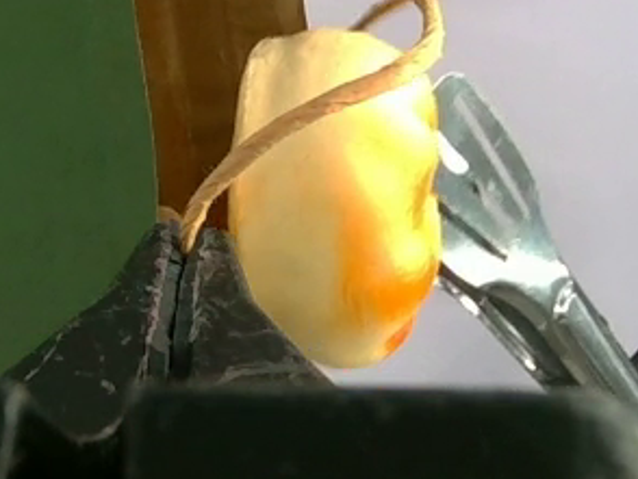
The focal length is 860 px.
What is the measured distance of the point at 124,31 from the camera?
0.542 feet

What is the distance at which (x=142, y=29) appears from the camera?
0.291m

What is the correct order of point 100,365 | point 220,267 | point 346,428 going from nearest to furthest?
1. point 346,428
2. point 100,365
3. point 220,267

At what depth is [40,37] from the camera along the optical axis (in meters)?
0.171

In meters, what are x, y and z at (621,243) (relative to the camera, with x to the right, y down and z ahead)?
(0.268, 0.002, 0.798)

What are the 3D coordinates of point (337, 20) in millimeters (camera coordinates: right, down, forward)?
(18, -214, 825)

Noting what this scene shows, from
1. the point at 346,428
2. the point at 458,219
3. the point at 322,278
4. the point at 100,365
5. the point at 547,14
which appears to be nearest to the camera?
the point at 346,428

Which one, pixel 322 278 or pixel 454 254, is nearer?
pixel 322 278

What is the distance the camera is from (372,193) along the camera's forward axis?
0.553 feet

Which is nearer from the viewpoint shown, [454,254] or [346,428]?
[346,428]

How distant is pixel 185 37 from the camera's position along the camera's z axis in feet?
0.945

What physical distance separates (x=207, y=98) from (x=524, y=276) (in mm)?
119

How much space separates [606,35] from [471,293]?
0.575 meters

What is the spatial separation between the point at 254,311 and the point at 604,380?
0.700 ft

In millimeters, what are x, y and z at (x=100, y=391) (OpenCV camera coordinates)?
(-20, 14, 78)

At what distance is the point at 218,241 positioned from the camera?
0.440ft

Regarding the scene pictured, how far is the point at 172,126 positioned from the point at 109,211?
0.125m

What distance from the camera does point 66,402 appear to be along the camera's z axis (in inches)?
2.92

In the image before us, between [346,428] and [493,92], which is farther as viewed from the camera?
[493,92]

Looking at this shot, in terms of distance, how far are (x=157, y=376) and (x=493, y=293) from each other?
18.4cm

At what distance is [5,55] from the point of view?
17.5cm

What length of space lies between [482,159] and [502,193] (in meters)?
0.013

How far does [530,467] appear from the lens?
0.034 metres
